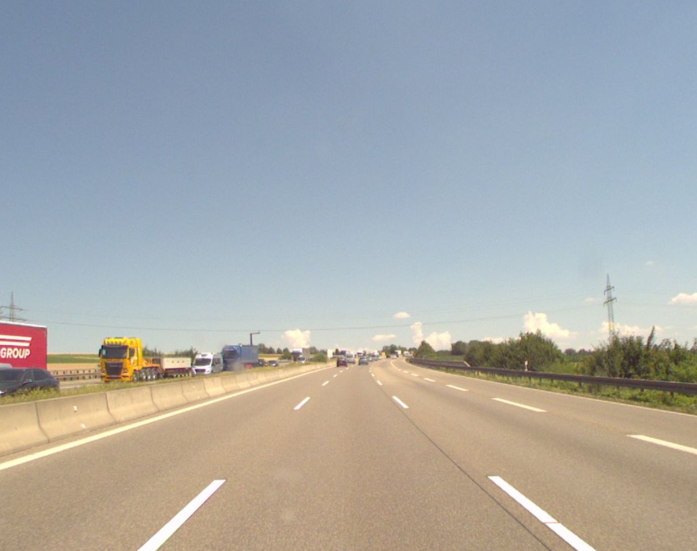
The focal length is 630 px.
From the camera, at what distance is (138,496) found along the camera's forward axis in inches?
273

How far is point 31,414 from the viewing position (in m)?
11.6

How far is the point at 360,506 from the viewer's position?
6350 mm

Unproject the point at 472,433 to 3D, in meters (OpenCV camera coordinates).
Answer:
(2.54, 3.24, 12.62)

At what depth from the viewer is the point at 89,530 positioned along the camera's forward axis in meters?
5.47

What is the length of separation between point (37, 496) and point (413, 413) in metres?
12.1

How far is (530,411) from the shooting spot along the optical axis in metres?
17.7

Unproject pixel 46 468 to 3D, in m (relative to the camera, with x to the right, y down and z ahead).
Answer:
(-4.43, 2.79, 8.79)

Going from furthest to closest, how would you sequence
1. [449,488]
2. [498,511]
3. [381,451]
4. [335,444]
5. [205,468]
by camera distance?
[335,444], [381,451], [205,468], [449,488], [498,511]

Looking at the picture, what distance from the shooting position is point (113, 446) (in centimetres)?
1135

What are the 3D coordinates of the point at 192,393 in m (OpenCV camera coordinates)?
(-5.99, 4.48, 23.44)

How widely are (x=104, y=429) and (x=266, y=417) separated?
447 cm

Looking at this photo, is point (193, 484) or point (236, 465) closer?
point (193, 484)

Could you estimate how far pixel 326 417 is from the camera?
16.6m

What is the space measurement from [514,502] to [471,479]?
1357mm

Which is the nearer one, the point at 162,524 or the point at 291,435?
the point at 162,524

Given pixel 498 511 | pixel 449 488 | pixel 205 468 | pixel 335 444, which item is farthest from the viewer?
pixel 335 444

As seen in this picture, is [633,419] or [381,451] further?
[633,419]

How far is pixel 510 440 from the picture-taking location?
37.9 ft

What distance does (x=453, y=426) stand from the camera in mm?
14069

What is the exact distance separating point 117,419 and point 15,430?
4552 mm

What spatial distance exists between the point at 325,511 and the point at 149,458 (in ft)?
15.6

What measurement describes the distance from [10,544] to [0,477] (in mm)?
3691
